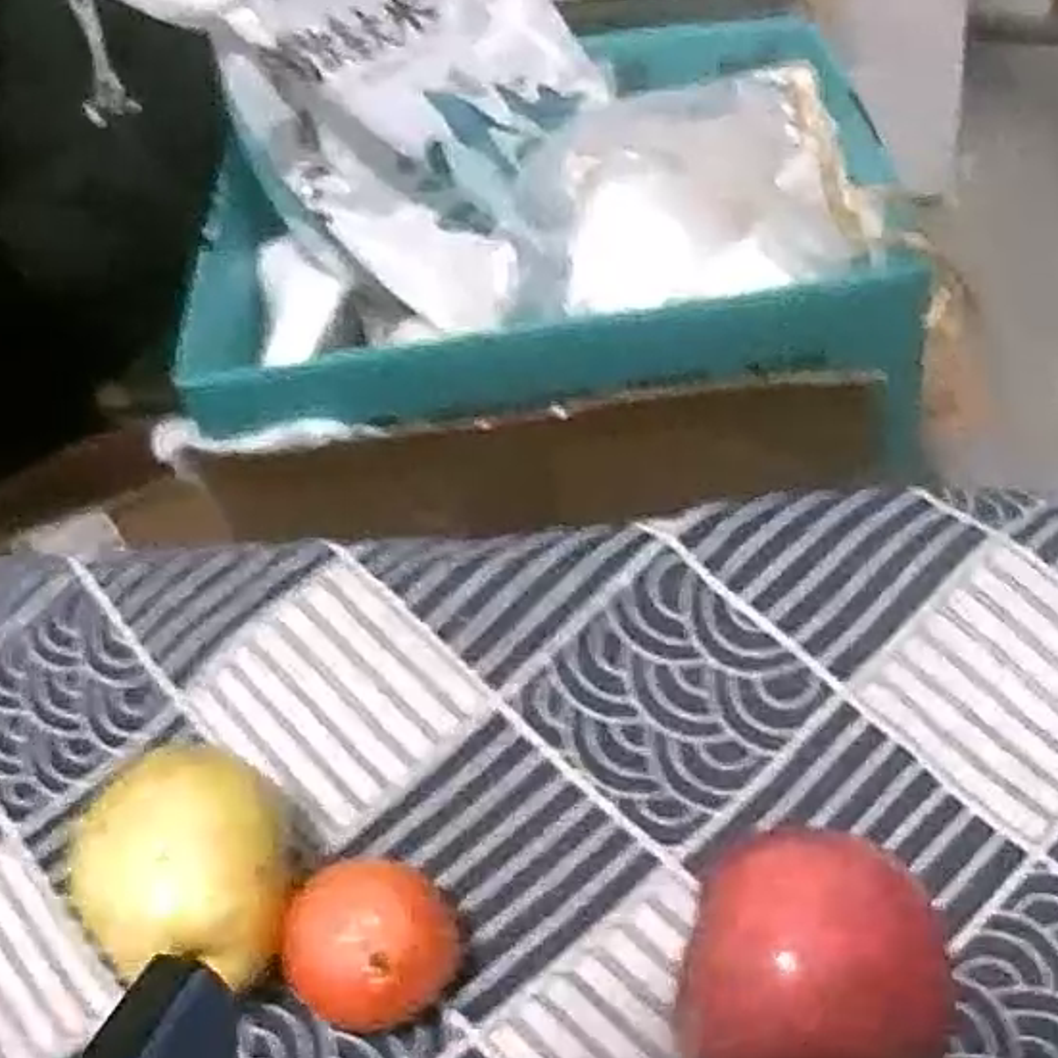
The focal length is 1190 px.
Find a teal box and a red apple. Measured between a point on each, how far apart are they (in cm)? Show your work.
Teal box: at (546, 348), depth ≈ 50.2 cm
Red apple: at (815, 976), depth ≈ 24.1 cm
Offset in the image plane ≈ 21.8 cm
Depth offset = 50.2 - 24.1 = 26.1 cm
Distance = √(offset in the image plane² + depth offset²) = √(21.8² + 26.1²) = 34.0 cm
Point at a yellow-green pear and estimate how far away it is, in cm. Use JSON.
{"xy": [181, 861], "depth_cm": 27.4}
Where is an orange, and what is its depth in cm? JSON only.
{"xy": [373, 943], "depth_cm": 28.2}
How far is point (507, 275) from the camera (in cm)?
54.9
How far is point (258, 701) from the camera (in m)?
0.360
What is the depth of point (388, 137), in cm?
50.8
